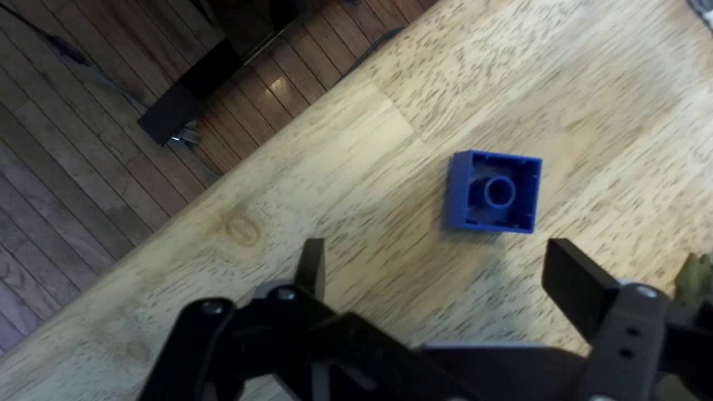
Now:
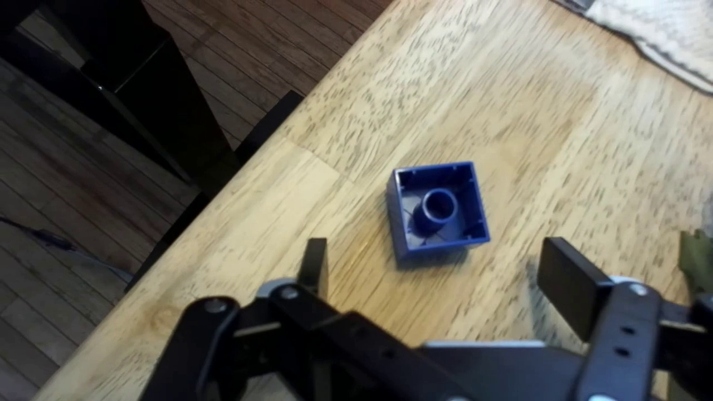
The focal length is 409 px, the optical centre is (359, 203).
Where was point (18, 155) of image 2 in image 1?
out of view
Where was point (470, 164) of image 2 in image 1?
[539, 161]
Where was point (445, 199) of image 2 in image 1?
[506, 188]
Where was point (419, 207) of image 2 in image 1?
[479, 184]
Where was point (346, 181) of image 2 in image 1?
[417, 139]
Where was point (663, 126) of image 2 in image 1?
out of view
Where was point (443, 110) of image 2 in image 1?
[527, 88]
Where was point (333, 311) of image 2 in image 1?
on the gripper
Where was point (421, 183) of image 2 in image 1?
[488, 163]
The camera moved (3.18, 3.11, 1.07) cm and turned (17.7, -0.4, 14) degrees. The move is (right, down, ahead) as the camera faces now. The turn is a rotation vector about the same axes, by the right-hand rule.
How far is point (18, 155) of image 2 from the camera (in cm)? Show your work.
Match in image 1: out of view, so can't triangulate
Depth by eye ≈ 106.8 cm
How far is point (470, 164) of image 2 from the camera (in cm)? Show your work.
Match in image 1: (539, 161)
Lens distortion: small
Without the rotation = (539, 161) rotated by (-17.7, 0.4, -14) degrees = (542, 244)
Disparity in y = 244 − 164 = 80 px
Pixels from centre = 244 − 203 = 41 px
Depth = (focal length × move down − pixels from centre × move ahead) / disparity = (409 × 3.11 − 41 × 1.07) / 80 = (1271.99 − 43.87) / 80 = 1228.12 / 80 = 15.4 cm
